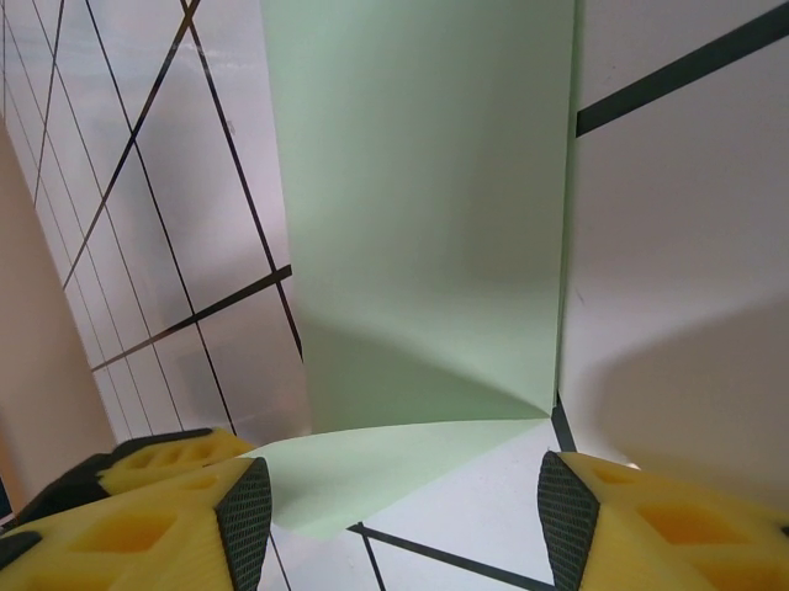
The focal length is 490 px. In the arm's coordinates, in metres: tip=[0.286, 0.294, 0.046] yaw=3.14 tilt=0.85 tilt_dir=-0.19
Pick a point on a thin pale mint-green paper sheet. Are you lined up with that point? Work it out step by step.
Thin pale mint-green paper sheet: at (423, 110)
Where the gripper would land, going straight down: (510, 414)
Offset right in the image ≈ -0.025 m
Offset up in the image ≈ 0.068 m
Image right, in the arm's axes = (cos(yaw), sin(yaw)) = (cos(3.14), sin(3.14)) = (-1.000, 0.002)
Image up, in the arm's axes = (-sin(yaw), cos(yaw)) = (-0.002, -1.000)
Move = offset right · image right + offset up · image up = -0.025 · (-1.000, 0.002) + 0.068 · (-0.002, -1.000) = (0.025, -0.068) m
Target = tip + move = (0.286, 0.294) + (0.025, -0.068) = (0.311, 0.226) m
Distance to move = √(0.025² + (-0.068)²) = 0.072 m
Lined up (within 0.02 m)? 0.072 ≥ 0.02, so no
